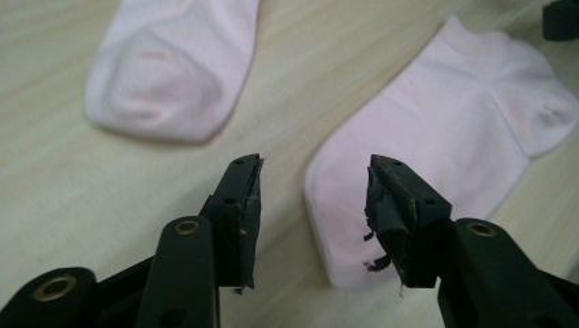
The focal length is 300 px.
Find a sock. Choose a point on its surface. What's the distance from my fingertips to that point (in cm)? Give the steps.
Where the fingertips would meet: pixel (314, 183), depth ~ 11.4 cm
Sock: pixel (171, 63), depth ~ 12.4 cm
Ahead = object depth - fingertip depth = 12.4 - 11.4 = 1.0 cm
Right of the fingertips ~ -5.9 cm
Down from the fingertips ~ -5.0 cm
Total distance = sqrt(ahead**2 + right**2 + down**2) = sqrt(1.0**2 + (-5.9)**2 + (-5.0)**2) = 7.8 cm
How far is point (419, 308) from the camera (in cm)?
12.5
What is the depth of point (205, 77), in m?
0.136
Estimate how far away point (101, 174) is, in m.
0.125
